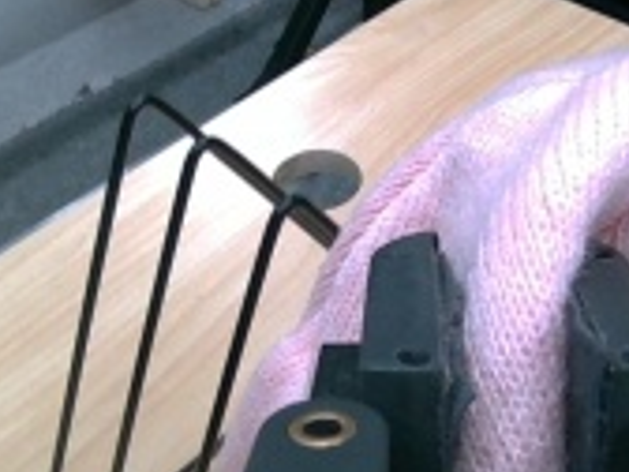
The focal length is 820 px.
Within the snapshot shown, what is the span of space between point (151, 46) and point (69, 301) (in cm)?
127.5

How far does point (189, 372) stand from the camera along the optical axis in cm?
37.3

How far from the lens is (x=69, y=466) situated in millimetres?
346

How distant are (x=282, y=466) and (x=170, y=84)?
150.7 centimetres

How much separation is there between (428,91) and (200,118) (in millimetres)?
996

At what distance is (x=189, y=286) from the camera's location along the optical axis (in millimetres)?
409

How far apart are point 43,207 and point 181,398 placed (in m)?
1.02

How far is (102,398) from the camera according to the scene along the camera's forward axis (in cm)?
36.8

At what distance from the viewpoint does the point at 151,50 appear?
5.247 feet

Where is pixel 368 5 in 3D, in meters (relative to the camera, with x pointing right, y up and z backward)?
(0.108, 0.445, -1.580)

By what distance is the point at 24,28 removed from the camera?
1.67 m

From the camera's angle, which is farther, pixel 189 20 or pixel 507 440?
pixel 189 20

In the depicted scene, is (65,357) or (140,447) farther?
(65,357)

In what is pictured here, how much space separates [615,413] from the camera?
7.4 cm

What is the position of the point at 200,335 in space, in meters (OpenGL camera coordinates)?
(-0.052, -0.046, -0.387)

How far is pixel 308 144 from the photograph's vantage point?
47.5cm

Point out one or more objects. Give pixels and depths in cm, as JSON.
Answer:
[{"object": "pink knit", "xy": [589, 162], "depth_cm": 9.7}]

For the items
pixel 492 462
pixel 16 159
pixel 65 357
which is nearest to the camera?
pixel 492 462
